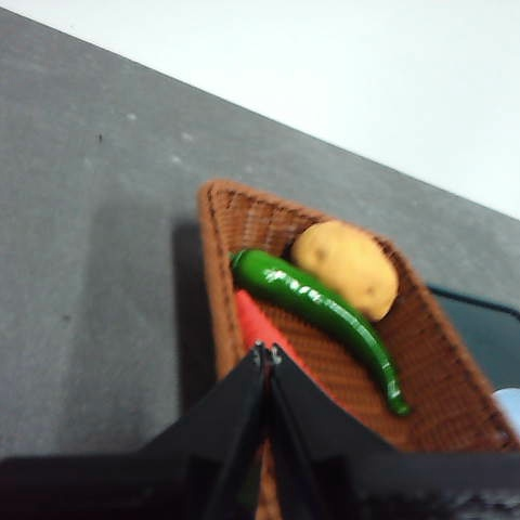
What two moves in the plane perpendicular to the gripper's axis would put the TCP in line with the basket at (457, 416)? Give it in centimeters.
right: 12 cm; down: 13 cm
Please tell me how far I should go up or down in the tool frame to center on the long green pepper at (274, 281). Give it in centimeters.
down: 7 cm
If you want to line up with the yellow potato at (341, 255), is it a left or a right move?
right
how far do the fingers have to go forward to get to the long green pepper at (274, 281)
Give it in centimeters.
23 cm
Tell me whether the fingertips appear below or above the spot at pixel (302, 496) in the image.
above
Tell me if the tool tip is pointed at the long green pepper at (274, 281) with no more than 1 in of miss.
nope
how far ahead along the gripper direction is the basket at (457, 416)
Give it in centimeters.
16 cm
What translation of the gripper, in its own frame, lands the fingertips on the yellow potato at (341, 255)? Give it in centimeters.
right: 6 cm; down: 6 cm; forward: 25 cm
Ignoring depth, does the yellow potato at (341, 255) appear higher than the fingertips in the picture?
yep
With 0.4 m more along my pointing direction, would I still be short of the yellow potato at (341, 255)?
nope
